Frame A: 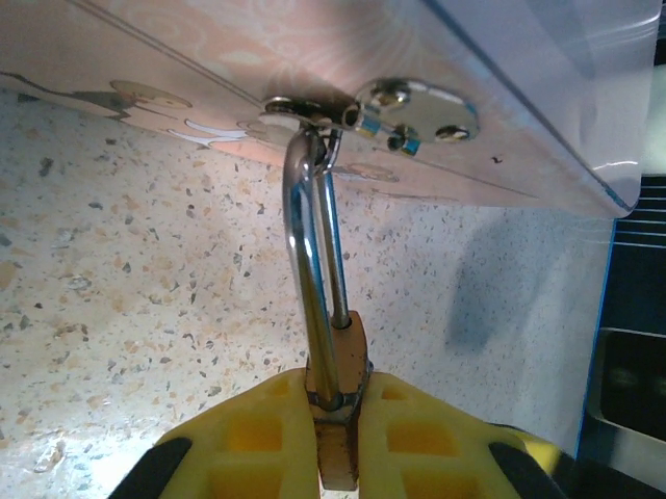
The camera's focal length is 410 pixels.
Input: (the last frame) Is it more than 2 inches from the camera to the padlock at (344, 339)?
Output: yes
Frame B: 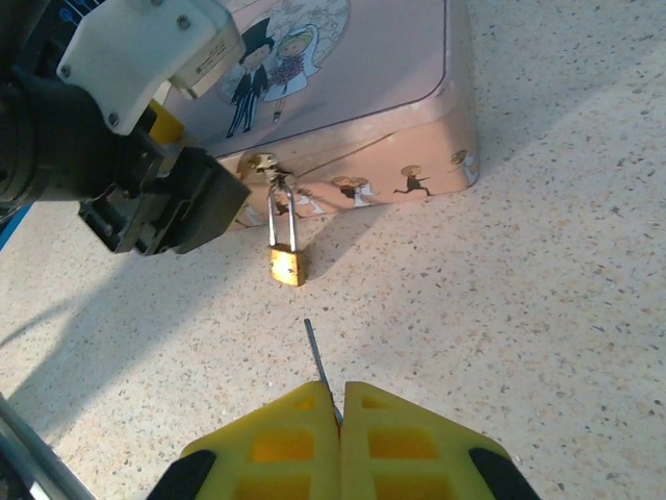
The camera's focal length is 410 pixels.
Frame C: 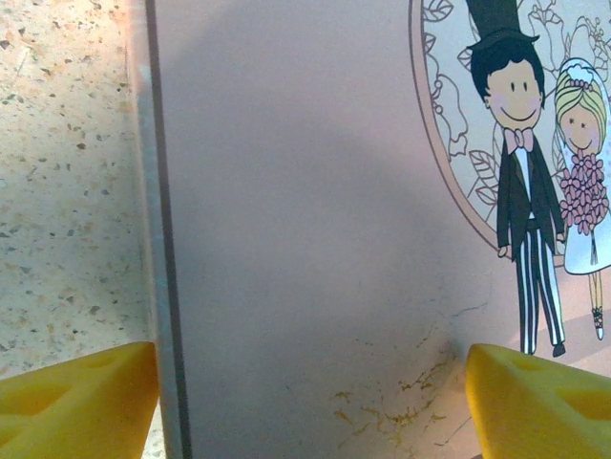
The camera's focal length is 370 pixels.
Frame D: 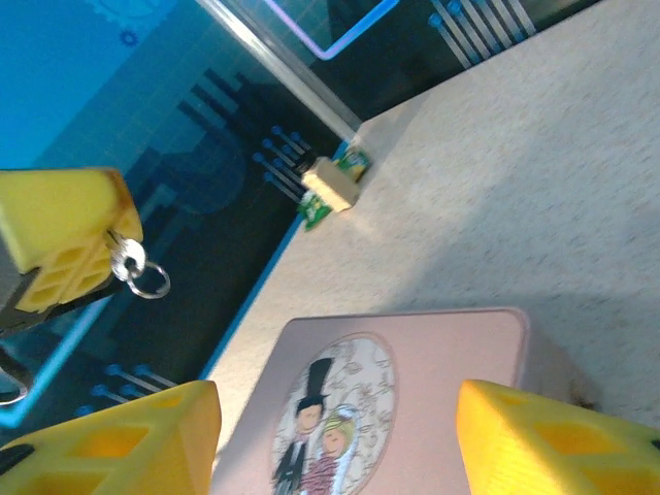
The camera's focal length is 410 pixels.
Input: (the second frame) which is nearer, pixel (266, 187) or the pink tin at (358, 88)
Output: pink tin at (358, 88)
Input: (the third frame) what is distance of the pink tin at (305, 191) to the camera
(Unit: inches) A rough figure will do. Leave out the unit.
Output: 3
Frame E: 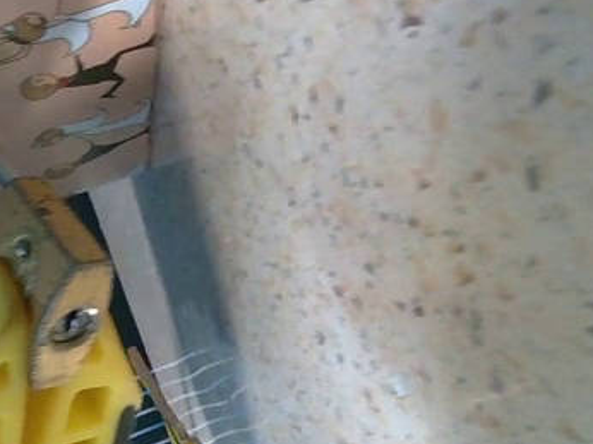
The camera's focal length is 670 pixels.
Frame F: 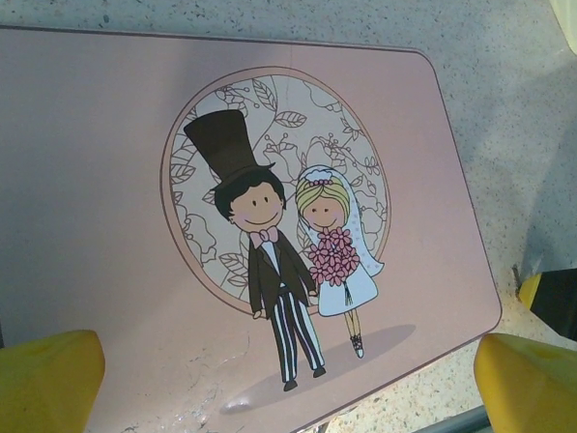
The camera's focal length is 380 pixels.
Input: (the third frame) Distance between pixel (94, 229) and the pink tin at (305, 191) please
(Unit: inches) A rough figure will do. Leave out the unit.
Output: 3
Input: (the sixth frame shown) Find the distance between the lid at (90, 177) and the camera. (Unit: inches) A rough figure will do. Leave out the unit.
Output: 5
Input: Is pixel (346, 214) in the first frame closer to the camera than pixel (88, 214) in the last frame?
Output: no
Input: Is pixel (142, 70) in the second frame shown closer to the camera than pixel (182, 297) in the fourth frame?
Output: yes
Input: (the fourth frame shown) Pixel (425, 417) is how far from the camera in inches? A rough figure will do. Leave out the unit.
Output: 8
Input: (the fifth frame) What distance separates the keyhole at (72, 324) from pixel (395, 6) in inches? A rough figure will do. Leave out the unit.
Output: 3
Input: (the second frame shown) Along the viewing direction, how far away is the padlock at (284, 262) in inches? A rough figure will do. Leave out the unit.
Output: 12
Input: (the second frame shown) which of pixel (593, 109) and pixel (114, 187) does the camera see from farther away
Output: pixel (593, 109)
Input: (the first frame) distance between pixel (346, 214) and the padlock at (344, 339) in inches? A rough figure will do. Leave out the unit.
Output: 3
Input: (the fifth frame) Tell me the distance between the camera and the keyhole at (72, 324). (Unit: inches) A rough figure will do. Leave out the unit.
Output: 4
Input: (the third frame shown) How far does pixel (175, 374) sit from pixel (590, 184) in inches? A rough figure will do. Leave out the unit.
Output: 6
